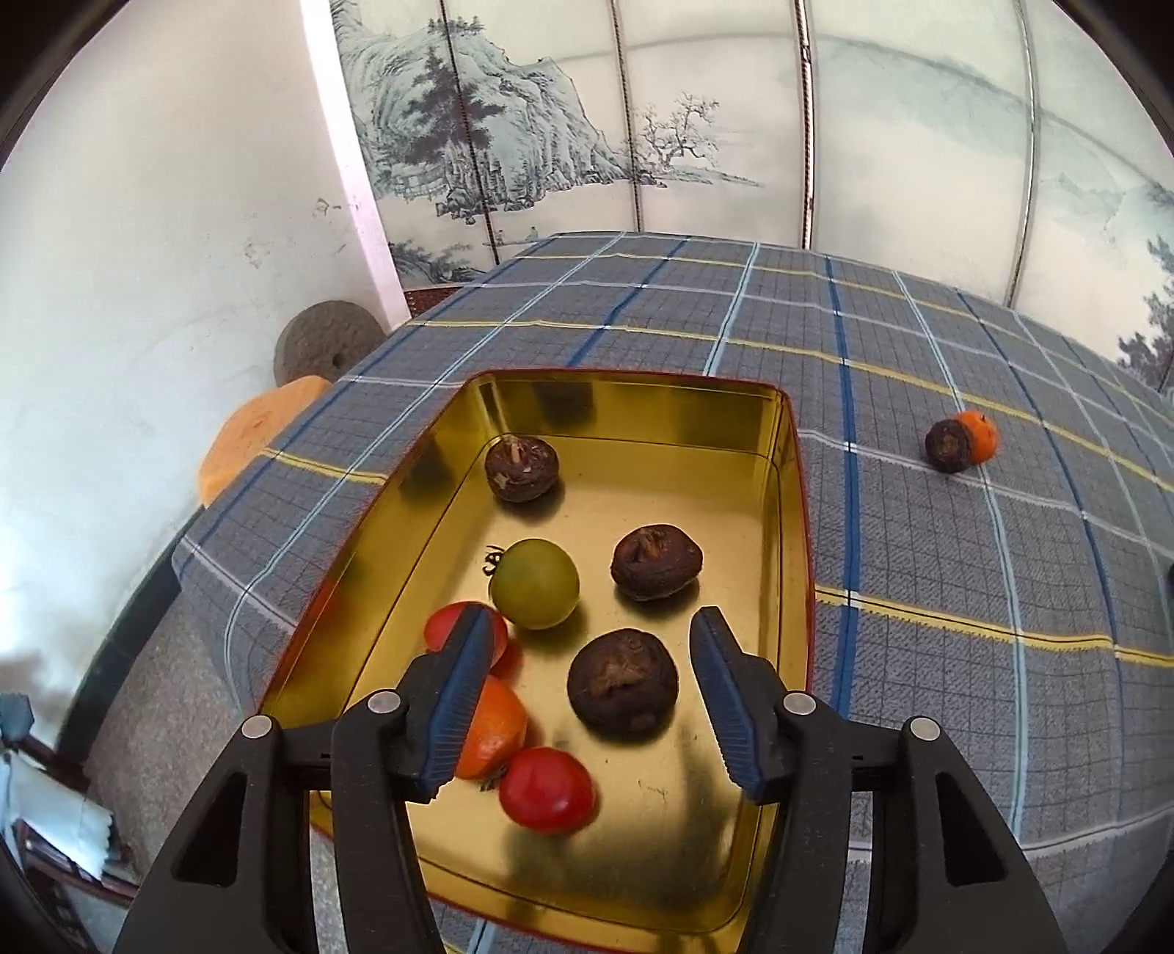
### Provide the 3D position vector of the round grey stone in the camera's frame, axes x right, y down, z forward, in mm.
(-907, -506, 1295)

